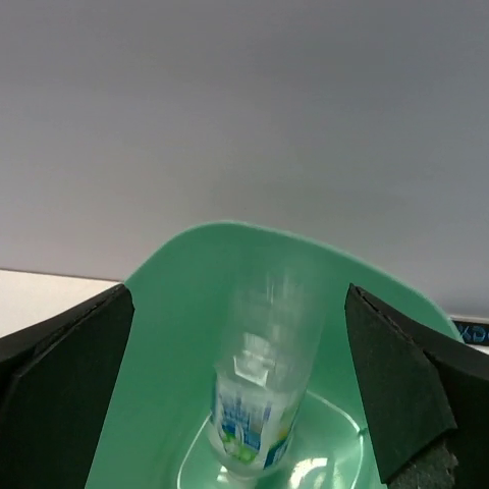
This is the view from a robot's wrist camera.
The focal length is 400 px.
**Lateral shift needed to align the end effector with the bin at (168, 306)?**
Left 5.8cm

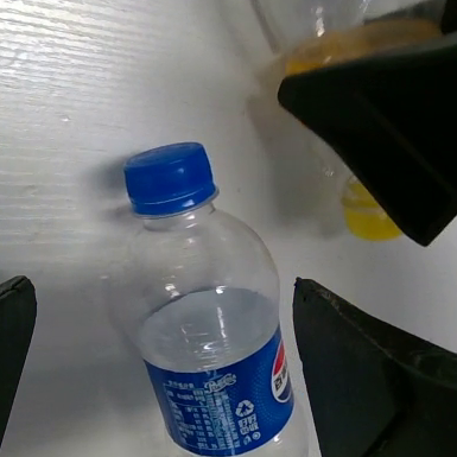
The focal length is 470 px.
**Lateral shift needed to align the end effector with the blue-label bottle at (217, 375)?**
Right 1.9cm

